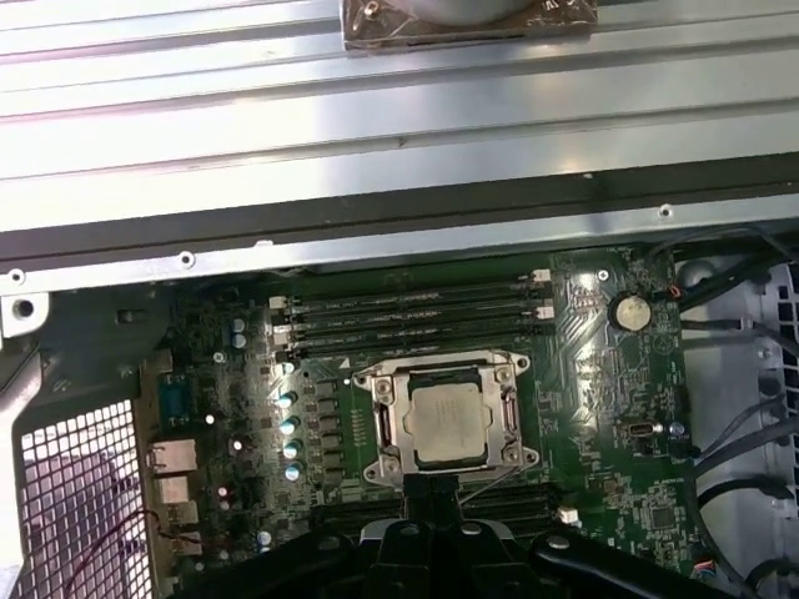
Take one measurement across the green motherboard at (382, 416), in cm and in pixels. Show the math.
Real size ~ 30.4 cm
Opposite edges: (161, 423), (689, 408)
Apparent size = sqrt((689 - 161)**2 + (423 - 408)**2) = 528 px
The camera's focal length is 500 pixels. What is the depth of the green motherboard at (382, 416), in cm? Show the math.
Distance = focal length * real size / apparent size = 500 * 30.4 / 528 = 28.8 cm
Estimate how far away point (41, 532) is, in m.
0.185
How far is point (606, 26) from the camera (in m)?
0.314
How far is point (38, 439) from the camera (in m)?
0.189
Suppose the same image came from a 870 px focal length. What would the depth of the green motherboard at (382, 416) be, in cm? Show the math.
Distance = focal length * real size / apparent size = 870 * 30.4 / 528 = 50.1 cm
